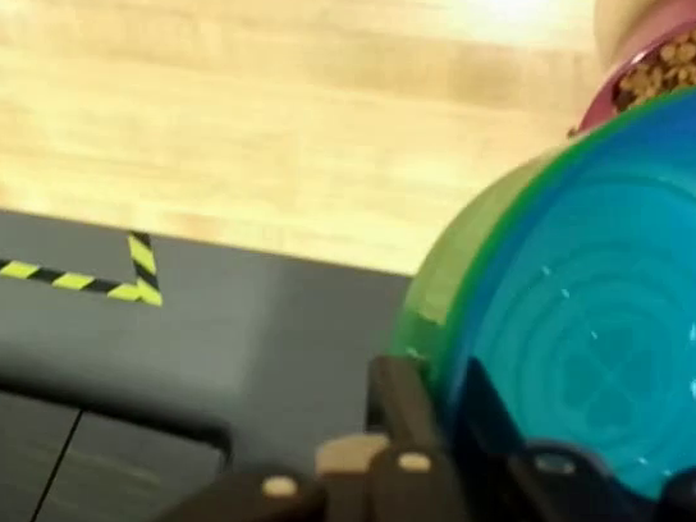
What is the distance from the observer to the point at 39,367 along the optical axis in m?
2.313

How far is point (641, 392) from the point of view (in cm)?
21.7

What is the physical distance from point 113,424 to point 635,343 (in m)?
2.245

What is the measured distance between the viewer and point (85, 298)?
6.798 feet

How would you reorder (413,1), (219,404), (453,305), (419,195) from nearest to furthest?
(453,305) < (413,1) < (419,195) < (219,404)

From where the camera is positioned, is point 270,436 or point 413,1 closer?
point 413,1

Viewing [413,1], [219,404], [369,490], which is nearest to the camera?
[369,490]

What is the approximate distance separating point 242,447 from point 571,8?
2174 millimetres

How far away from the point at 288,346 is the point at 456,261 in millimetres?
1902

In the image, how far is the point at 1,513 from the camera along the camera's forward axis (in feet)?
7.161

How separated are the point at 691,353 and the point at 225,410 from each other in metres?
2.128

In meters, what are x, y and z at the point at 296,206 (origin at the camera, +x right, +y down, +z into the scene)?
(-0.023, -0.023, 0.408)

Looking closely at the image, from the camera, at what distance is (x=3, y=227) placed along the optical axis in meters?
1.962

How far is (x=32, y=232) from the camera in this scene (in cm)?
195.0

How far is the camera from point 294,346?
2051 millimetres

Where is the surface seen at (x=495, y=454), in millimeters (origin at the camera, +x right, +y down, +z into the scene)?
(21, 28, 136)

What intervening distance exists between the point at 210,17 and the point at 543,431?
21.0cm

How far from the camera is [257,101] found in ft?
1.222

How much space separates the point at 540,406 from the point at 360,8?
7.01 inches

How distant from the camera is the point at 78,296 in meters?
2.068

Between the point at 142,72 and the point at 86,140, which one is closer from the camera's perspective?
the point at 142,72

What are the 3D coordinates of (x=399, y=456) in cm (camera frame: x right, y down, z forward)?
(0.7, 2.7, 12.8)

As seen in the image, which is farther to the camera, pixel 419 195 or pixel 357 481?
pixel 419 195
